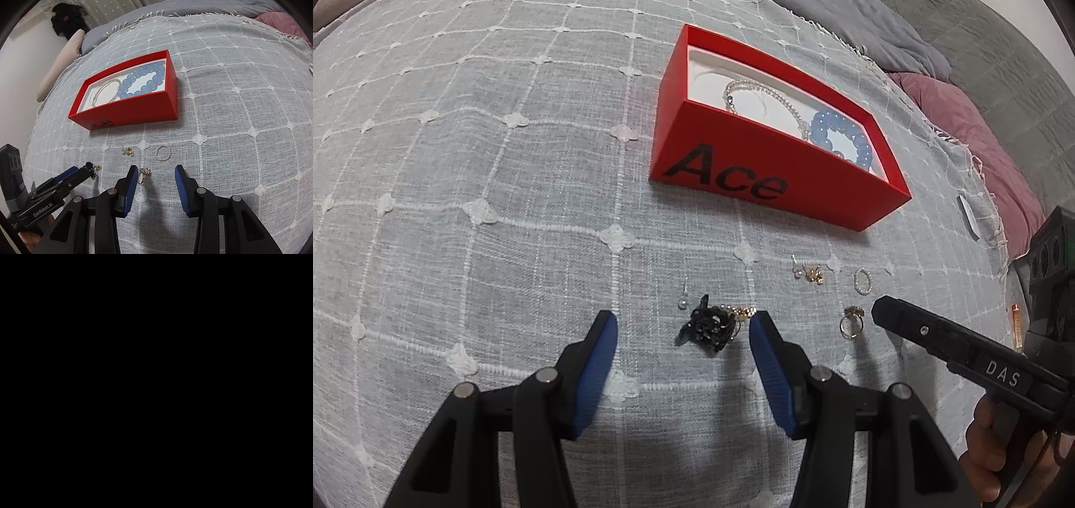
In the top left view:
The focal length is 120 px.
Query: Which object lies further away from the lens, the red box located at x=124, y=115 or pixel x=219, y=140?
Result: The red box located at x=124, y=115
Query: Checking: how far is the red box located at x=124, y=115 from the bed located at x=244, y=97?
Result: Roughly 17.1 centimeters
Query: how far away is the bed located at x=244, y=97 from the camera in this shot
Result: Roughly 13.1 centimeters
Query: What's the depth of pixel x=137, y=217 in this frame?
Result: Roughly 12.6 centimeters
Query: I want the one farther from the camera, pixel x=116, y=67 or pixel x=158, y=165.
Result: Pixel x=116, y=67
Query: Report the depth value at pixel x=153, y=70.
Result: Roughly 15.3 centimeters
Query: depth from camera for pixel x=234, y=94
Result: Roughly 13.9 centimeters
